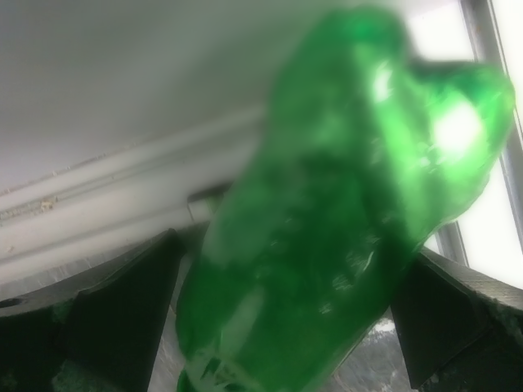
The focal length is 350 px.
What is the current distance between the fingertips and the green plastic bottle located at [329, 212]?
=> Roughly 63 millimeters.
